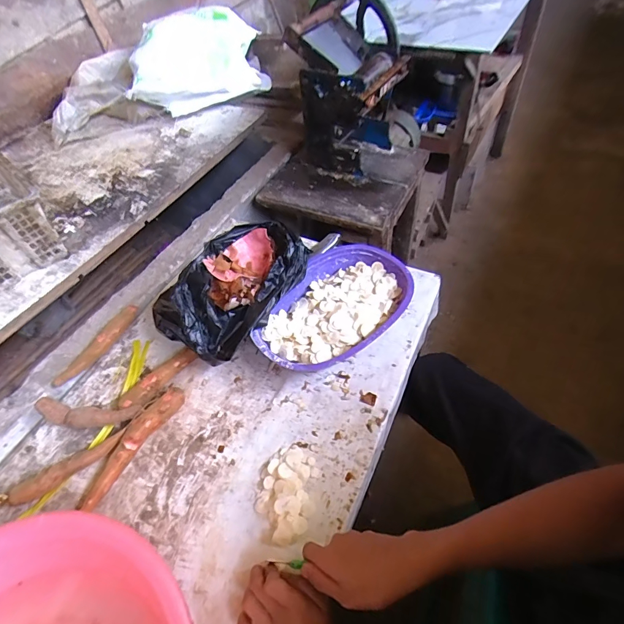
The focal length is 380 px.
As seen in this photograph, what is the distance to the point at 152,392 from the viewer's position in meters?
0.649

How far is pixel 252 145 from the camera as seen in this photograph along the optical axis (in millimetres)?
1263

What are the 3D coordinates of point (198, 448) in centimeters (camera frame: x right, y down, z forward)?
(-18.1, 21.8, 59.9)

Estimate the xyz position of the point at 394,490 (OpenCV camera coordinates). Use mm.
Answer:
(233, 503, 1062)

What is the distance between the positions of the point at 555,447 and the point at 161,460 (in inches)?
22.80

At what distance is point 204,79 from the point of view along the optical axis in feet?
4.534

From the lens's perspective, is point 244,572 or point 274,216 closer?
point 244,572

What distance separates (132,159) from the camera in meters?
1.154

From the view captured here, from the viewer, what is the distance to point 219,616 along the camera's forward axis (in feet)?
1.511

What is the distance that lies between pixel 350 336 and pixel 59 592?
518 millimetres

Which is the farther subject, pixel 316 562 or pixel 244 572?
pixel 244 572

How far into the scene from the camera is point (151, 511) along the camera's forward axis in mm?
549

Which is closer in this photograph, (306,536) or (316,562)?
(316,562)

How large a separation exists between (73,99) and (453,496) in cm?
175.4

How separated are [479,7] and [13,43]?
4.908 feet

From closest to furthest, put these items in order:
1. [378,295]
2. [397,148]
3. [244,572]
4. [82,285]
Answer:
[244,572] → [378,295] → [397,148] → [82,285]

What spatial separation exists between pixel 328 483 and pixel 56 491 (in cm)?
42.2

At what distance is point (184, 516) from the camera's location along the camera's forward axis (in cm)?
53.8

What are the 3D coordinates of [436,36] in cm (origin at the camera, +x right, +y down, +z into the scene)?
(28.5, -63.2, 86.2)

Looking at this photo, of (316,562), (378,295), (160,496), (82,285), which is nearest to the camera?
(316,562)

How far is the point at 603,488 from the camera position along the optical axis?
1.092 feet

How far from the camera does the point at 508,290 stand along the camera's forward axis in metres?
1.558

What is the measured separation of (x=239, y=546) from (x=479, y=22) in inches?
43.58
